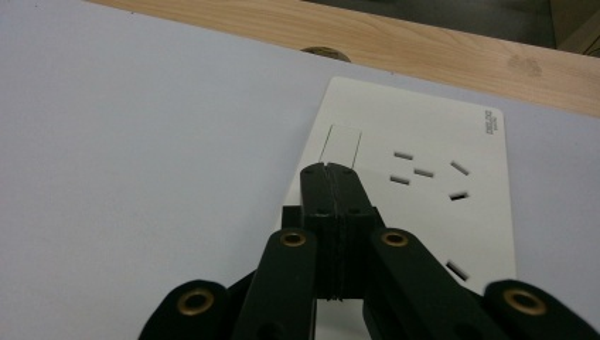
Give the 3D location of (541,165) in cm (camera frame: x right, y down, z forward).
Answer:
(12.5, -0.2, 15.8)

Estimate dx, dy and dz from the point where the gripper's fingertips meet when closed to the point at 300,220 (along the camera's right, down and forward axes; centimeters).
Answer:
(-0.8, 0.7, -3.0)

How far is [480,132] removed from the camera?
0.453 ft

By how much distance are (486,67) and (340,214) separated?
22.5 centimetres

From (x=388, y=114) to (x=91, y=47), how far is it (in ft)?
0.684

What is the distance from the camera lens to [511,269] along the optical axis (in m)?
0.104

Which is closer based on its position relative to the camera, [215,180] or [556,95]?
[215,180]

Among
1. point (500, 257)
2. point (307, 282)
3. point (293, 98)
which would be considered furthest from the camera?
point (293, 98)

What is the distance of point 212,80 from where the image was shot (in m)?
0.194

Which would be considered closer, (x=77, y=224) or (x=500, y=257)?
(x=500, y=257)

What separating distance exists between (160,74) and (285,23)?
0.123 meters

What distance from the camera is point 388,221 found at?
11.4cm

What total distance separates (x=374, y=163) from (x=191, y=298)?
0.092 metres

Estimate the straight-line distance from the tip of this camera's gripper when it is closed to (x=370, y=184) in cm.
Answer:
2.2

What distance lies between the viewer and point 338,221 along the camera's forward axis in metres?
0.075

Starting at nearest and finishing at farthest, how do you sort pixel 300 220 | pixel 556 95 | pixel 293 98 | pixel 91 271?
pixel 300 220, pixel 91 271, pixel 293 98, pixel 556 95

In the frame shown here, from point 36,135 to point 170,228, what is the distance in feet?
0.341

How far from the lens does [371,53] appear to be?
9.58 inches

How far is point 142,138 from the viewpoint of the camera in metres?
0.168

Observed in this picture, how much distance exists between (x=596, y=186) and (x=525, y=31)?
5.112ft

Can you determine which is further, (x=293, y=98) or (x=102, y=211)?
(x=293, y=98)

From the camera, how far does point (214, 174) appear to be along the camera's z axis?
15.5 centimetres

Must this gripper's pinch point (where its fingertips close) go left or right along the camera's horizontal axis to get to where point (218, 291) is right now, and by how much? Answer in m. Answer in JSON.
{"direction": "left", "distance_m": 0.024}

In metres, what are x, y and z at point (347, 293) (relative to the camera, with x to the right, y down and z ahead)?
(0.012, 0.032, 0.078)

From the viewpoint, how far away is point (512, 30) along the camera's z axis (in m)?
1.329

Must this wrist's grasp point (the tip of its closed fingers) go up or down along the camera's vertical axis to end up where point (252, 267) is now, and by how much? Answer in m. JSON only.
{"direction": "down", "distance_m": 0.034}

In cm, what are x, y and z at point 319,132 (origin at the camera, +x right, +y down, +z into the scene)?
(0.9, -1.7, 13.9)
